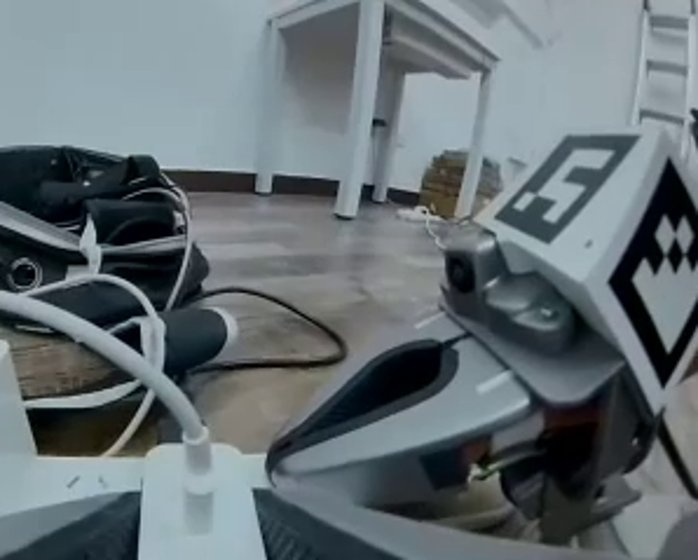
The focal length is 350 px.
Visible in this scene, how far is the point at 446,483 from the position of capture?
0.470ft

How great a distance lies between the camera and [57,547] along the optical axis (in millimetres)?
38

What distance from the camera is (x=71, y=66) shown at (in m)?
0.881

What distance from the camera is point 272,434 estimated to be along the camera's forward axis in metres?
0.221

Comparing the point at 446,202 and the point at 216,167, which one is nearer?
the point at 216,167

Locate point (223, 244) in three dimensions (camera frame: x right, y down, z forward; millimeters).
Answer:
(-229, -71, 645)

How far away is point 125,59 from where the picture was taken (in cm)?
100.8

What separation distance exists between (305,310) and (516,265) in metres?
0.304

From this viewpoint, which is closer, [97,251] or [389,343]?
[389,343]

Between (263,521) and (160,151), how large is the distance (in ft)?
4.731

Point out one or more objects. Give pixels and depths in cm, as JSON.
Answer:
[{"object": "white plastic power strip", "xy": [69, 486], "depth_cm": 10.4}, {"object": "small white cube charger", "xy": [202, 542], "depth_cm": 6.6}]

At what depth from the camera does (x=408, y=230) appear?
1.248 m

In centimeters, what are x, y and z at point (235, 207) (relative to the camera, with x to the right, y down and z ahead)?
(-34.2, -23.7, 108.3)

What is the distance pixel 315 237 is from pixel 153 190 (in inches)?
20.36

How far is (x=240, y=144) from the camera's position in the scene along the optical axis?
145.1 cm

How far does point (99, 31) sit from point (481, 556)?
59.46 inches

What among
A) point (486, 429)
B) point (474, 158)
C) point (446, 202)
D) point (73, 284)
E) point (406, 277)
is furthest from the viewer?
point (446, 202)

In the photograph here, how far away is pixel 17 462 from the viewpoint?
0.292ft
